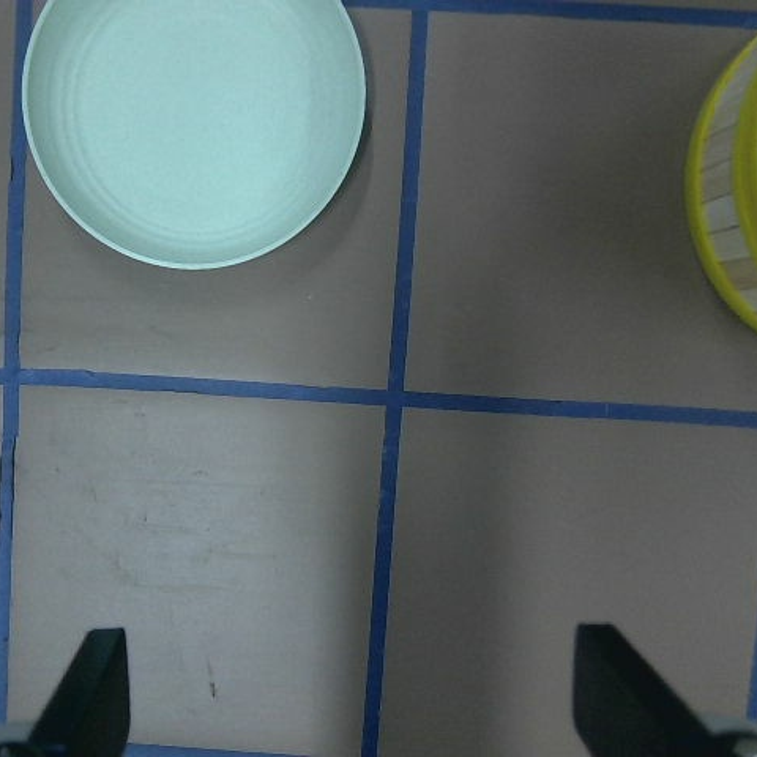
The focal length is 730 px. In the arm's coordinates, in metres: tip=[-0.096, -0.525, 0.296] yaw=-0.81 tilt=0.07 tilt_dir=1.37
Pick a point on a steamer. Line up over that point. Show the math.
Steamer: at (735, 191)
Where the gripper would land: (328, 447)
Error right in the picture ≈ 0.216 m
Error up in the picture ≈ 0.145 m
Picture right, in the arm's axes = (cos(yaw), sin(yaw)) = (cos(-0.81), sin(-0.81)) = (0.689, -0.724)
Picture up, in the arm's axes = (-sin(yaw), cos(yaw)) = (0.724, 0.689)
Move = error right * picture right + error up * picture up = 0.216 * (0.689, -0.724) + 0.145 * (0.724, 0.689) = (0.254, -0.056) m
Goal = tip + move = (-0.096, -0.525) + (0.254, -0.056) = (0.158, -0.581) m
Length of the move = sqrt(0.254^2 + (-0.056)^2) = 0.260 m
Lined up before moving (within 0.02 m)? 0.260 >= 0.02, so no
